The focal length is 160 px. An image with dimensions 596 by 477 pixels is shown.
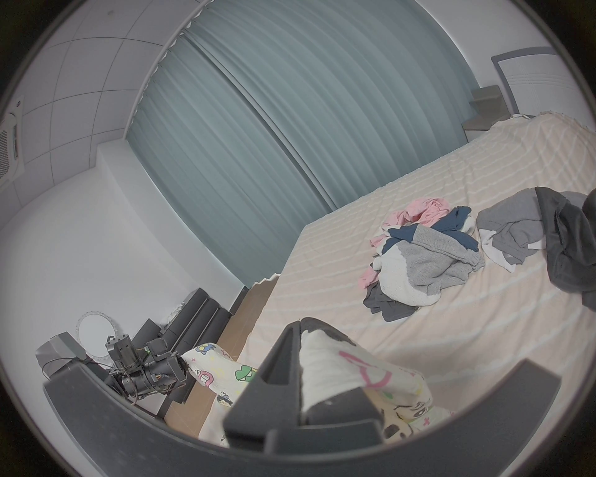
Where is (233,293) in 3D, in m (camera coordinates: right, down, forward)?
(-0.868, 0.740, 2.009)

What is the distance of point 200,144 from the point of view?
4.155 ft

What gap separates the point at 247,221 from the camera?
1.645 meters

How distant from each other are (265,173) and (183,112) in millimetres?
1092

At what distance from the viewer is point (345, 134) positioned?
102.9 cm

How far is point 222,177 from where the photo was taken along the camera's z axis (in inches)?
55.84

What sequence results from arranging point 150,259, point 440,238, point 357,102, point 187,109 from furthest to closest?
point 150,259 → point 187,109 → point 357,102 → point 440,238

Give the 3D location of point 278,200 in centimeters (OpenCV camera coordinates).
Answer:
(-17.4, -35.0, 144.5)

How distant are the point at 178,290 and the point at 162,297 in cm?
21.9

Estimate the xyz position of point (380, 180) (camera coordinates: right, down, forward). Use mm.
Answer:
(654, -457, 1148)

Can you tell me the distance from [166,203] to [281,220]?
1.554 meters

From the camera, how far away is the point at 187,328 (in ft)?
4.479

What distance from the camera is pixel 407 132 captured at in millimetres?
906

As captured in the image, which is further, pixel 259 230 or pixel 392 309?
pixel 259 230

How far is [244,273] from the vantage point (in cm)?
206.9

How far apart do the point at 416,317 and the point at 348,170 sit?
1.137 m

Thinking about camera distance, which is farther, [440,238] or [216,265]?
[216,265]

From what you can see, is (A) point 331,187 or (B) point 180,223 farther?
(B) point 180,223

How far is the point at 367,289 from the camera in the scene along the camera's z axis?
430 millimetres

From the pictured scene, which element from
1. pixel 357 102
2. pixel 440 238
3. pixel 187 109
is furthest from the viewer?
pixel 187 109

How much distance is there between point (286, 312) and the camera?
2.031 feet

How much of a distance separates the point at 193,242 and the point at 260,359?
184.2cm

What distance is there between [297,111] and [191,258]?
1.891 metres
